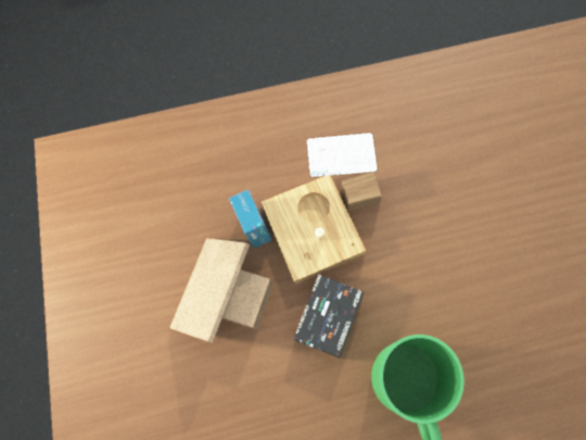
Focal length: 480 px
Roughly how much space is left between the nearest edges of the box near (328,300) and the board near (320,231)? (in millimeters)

6

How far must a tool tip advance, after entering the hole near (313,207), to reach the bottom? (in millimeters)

12

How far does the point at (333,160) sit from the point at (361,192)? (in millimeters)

71

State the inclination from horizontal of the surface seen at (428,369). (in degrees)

1

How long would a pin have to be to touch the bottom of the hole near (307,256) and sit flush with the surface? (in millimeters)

4

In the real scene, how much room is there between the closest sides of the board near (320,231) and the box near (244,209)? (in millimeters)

6

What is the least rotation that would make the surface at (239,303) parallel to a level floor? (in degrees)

0

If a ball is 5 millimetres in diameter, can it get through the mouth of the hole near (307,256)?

Yes.

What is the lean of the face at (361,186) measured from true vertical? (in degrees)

90

